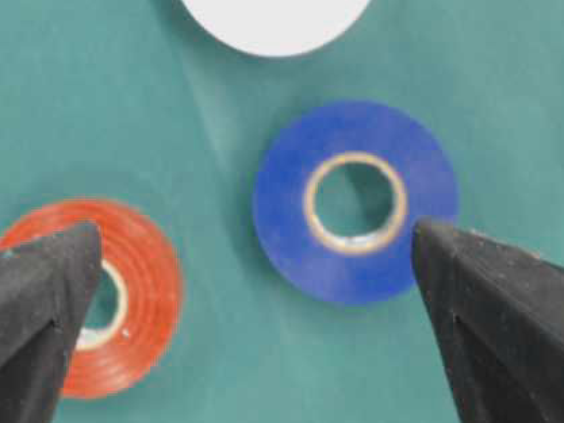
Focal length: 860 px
Operator: When you look at this photo, can you tell me which of the two, pixel [337, 369] or pixel [561, 412], is positioned farther away from the camera that took it?
Robot: Pixel [337, 369]
Operator: When you look at this photo, can you tell me which of the two, pixel [96, 280] or pixel [517, 152], is positioned farther away from the camera that took it?
Robot: Pixel [517, 152]
Operator: Depth to pixel [365, 388], please. Answer in centimetres. A rough figure will do. Say it as you would aloud.
Robot: Thirty-four centimetres
Operator: Compute the depth of pixel [395, 392] in camera coordinates. Answer in centimetres. A rough figure will do. Say it as you would aloud.
Robot: Thirty-four centimetres
Operator: Please report the distance between the lens and pixel [298, 120]. Answer in centimetres. A rough figure will do. Say it as you would aloud.
Robot: Thirty-one centimetres
Operator: Estimate the real-world distance between pixel [298, 120] and pixel [337, 369]. Answer in centimetres. A rough figure will do. Say it as you would aloud.
Robot: Ten centimetres
